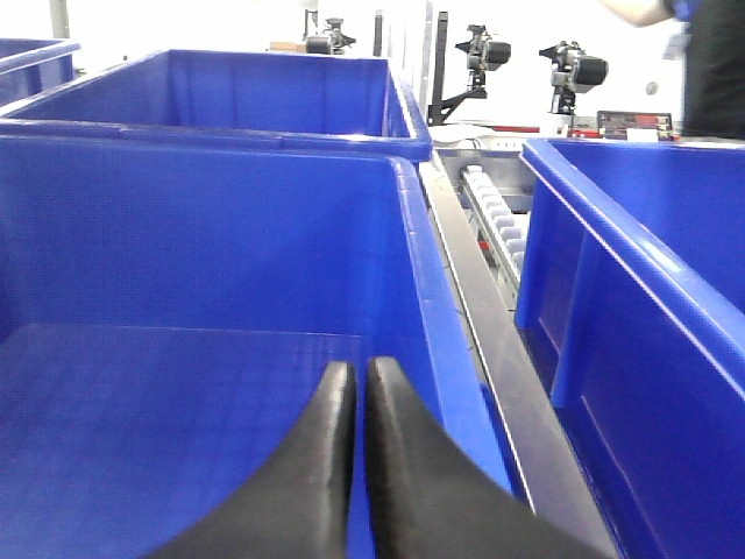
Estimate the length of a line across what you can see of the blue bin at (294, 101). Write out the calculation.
Actual size ≈ 34.6 cm
Edges: (72, 85), (418, 111)
Size in pixels = √((418 - 72)² + (111 - 85)²) = 347 px
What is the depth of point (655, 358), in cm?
29.6
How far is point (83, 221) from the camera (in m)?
0.446
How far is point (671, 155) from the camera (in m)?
0.467
